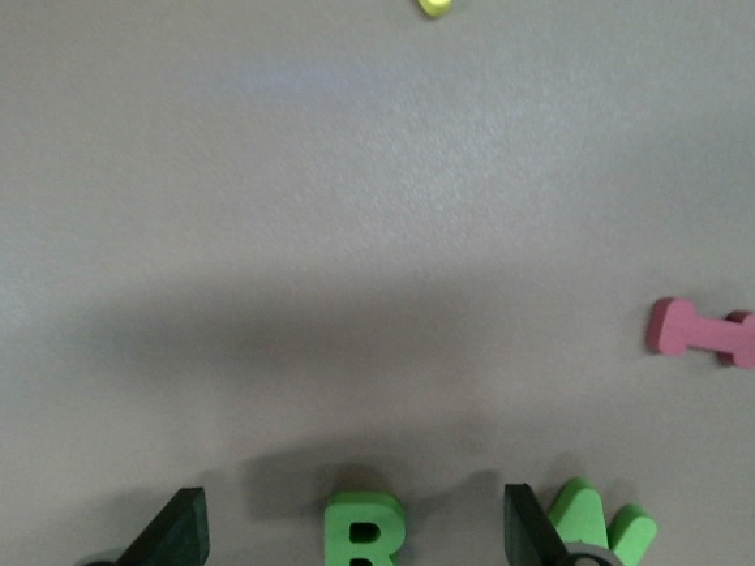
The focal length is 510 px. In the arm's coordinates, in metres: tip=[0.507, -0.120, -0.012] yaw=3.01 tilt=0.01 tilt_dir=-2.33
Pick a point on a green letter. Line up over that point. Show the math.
Green letter: at (363, 521)
Spot straight below the gripper: (356, 494)
Error right in the picture ≈ 0.003 m
Error up in the picture ≈ -0.004 m
Picture right, in the arm's axes = (cos(yaw), sin(yaw)) = (cos(3.01), sin(3.01)) = (-0.991, 0.131)
Picture up, in the arm's axes = (-sin(yaw), cos(yaw)) = (-0.131, -0.991)
Move = error right × picture right + error up × picture up = 0.003 × (-0.991, 0.131) + (-0.004) × (-0.131, -0.991) = (-0.002, 0.004) m
New position = tip + move = (0.507, -0.120) + (-0.002, 0.004) = (0.505, -0.116) m
Length of the move = √((-0.002)² + 0.004²) = 0.004 m
Lined up before the move (within 0.02 m)? 0.004 < 0.02, so yes
